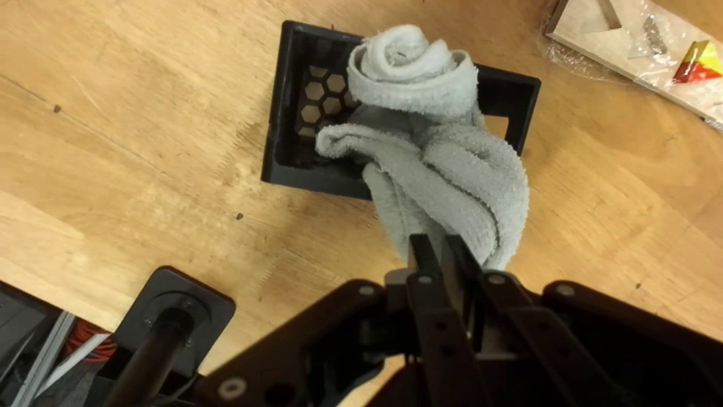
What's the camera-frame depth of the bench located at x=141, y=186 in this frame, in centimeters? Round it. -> About 33 cm.
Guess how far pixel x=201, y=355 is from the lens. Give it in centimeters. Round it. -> About 37 cm.
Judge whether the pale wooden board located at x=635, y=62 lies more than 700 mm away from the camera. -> No.
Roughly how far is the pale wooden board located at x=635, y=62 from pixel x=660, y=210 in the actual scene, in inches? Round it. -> About 6 in.
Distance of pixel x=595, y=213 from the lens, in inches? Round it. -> About 15 in.
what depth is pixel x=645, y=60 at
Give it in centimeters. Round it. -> About 34 cm.
